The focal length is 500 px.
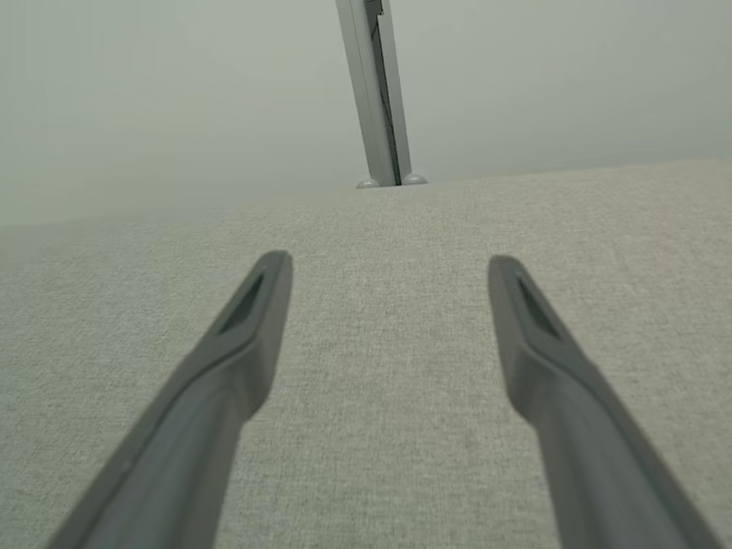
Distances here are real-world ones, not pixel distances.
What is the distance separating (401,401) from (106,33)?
0.700 m

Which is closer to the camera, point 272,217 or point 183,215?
point 272,217

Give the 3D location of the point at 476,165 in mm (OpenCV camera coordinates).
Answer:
(159, -157, 698)

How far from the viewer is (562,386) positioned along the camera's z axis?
0.074m

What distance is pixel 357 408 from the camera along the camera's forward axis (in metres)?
0.233

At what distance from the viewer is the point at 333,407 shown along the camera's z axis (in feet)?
0.772

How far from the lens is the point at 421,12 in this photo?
23.52 inches

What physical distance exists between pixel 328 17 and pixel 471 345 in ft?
1.732

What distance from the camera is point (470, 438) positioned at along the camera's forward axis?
0.210 m

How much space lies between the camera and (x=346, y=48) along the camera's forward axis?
0.639m

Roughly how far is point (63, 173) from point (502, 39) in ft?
2.335

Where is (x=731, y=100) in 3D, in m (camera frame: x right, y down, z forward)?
(0.460, -0.218, 0.582)

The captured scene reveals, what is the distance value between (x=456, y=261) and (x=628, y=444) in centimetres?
25.1

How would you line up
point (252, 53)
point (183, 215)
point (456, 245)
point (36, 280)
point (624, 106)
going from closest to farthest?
point (456, 245) → point (36, 280) → point (183, 215) → point (624, 106) → point (252, 53)

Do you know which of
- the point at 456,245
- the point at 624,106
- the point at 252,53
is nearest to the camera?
the point at 456,245

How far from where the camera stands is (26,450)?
0.250 metres

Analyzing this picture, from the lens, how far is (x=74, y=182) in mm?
833

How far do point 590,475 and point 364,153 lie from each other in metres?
0.688

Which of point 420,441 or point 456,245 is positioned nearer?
point 420,441

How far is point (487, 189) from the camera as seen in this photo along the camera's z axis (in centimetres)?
40.8

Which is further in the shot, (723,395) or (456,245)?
(456,245)

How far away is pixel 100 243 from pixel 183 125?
0.367 metres

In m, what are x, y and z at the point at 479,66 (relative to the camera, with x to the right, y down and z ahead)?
(0.147, -0.268, 0.620)
